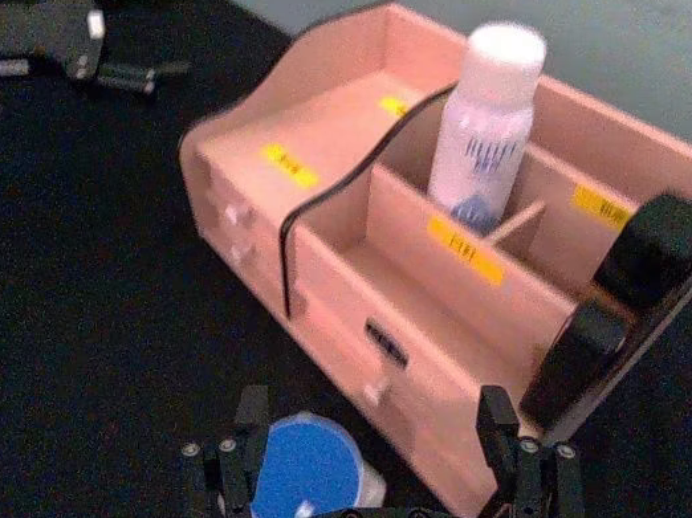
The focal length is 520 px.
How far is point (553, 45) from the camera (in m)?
0.408
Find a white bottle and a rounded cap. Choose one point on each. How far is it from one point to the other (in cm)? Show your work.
White bottle: pixel (487, 121), depth: about 24.0 cm
Rounded cap: pixel (504, 58), depth: about 22.2 cm
Gap in the image plane: about 2.3 cm
Depth gap = 24.0 - 22.2 = 1.8 cm
Distance = sqrt(gap in the image plane^2 + depth gap^2) = sqrt(2.3^2 + 1.8^2) = 2.9 cm
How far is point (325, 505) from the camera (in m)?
0.219
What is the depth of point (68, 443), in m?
0.287
